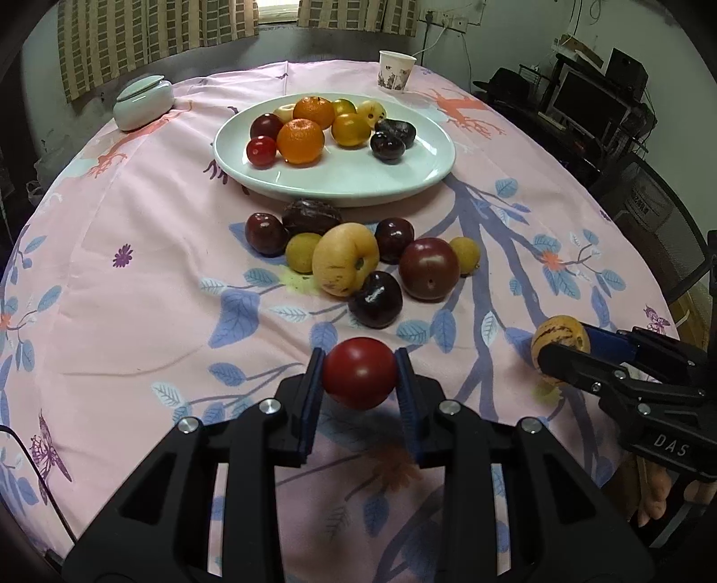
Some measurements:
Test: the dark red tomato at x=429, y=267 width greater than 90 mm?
No.
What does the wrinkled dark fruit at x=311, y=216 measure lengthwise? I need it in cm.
4.2 cm.
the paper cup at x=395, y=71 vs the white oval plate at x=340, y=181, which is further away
The paper cup.
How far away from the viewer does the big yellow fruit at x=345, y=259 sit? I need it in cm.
15.5 cm.
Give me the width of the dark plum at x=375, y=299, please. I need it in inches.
1.3 in.
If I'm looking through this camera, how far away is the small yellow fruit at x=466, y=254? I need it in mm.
187 mm.
